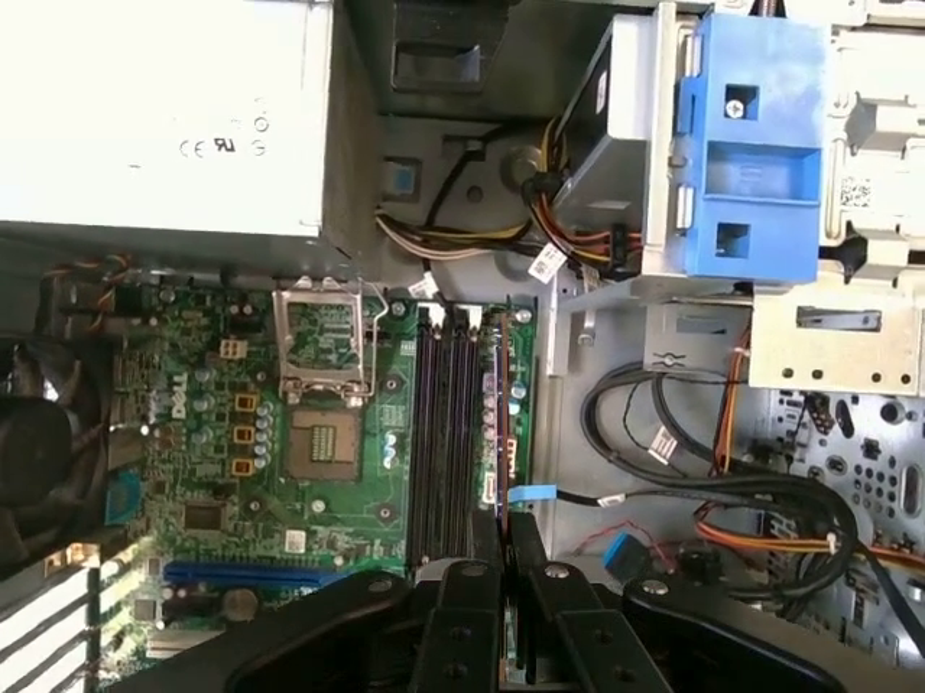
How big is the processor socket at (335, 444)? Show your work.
Actual size ≈ 4.0 cm
Endpoints: (290, 443), (361, 445)
Apparent size = √((361 − 290)² + (445 − 443)²) = 71 px
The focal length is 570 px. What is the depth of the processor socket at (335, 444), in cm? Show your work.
Depth = focal length × actual size / apparent size = 570 × 4.0 / 71 = 32.1 cm
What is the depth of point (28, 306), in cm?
24.9
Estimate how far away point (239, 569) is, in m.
0.324
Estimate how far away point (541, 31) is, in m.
0.208
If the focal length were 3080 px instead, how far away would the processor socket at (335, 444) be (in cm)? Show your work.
Depth = focal length × actual size / apparent size = 3080 × 4.0 / 71 = 173.5 cm
